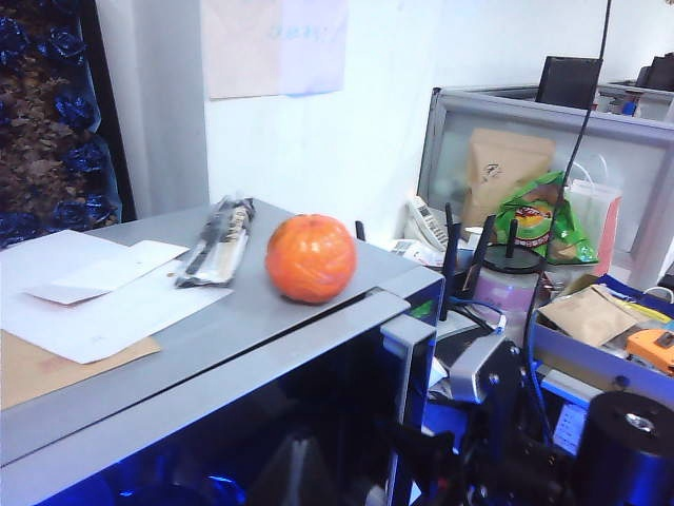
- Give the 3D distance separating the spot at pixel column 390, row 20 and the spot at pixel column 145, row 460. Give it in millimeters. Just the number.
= 896
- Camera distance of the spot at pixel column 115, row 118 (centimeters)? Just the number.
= 67.7
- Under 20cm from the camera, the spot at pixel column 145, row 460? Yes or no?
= No
